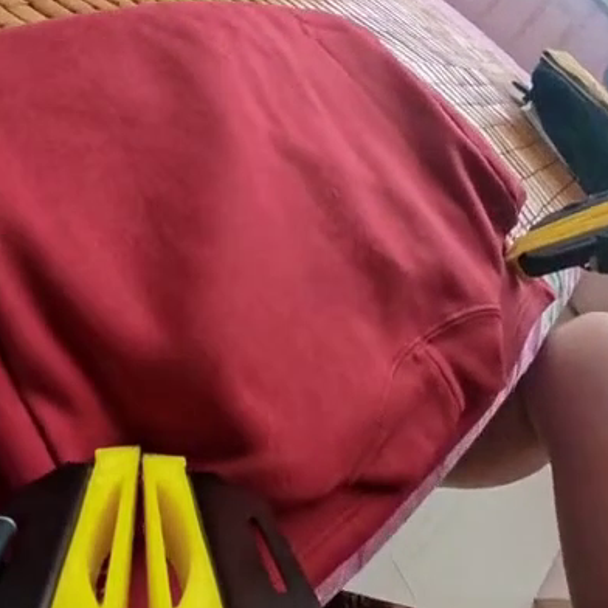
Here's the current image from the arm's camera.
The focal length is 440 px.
The extra depth of the point at [428, 599] over the point at [171, 244] is 0.680 m.
The point at [438, 141] sits deeper in the scene than the point at [338, 486], by 0.175 m.
As for the point at [10, 208] and the point at [117, 59], the farther away is the point at [117, 59].
A straight line from the point at [428, 599] to the point at [117, 59] would be 1.096 m long.
The point at [6, 390] has a depth from the camera of 0.127 m.
